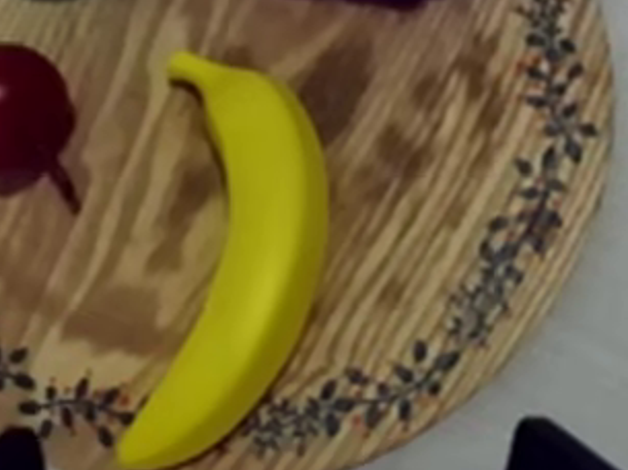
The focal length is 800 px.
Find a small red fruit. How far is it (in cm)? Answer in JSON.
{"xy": [5, 108], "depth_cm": 28.5}
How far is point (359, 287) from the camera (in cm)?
29.9
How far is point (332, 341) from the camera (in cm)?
29.5
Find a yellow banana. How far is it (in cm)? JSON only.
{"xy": [254, 262], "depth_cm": 26.7}
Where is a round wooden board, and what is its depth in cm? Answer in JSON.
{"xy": [439, 182], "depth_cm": 29.9}
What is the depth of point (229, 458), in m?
0.289
